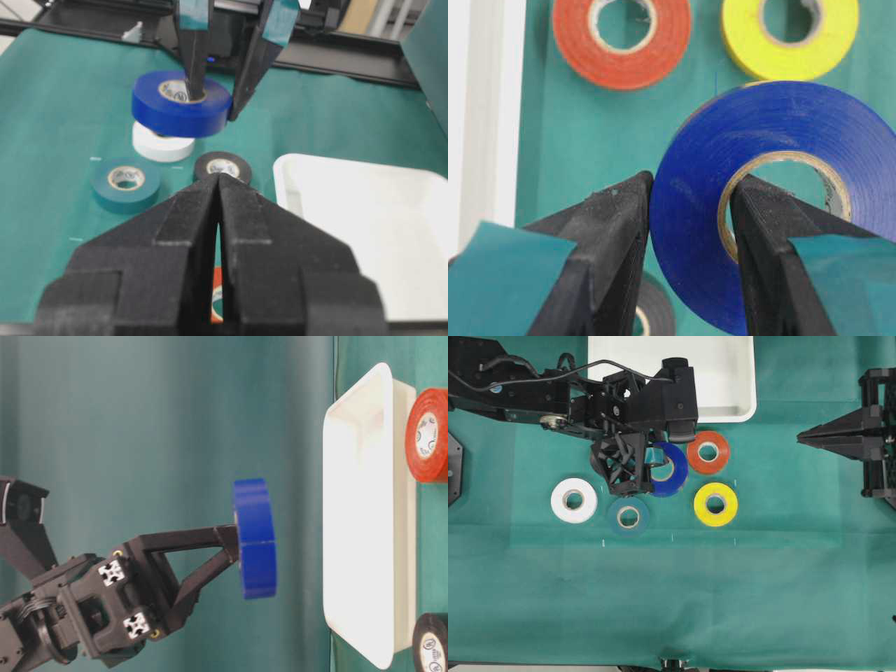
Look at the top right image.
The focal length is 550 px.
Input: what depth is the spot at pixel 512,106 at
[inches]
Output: 11.6 inches.
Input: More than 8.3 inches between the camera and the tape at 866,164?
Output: No.
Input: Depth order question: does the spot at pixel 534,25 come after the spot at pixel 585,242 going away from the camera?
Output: Yes.
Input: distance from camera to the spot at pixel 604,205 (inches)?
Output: 4.7 inches.
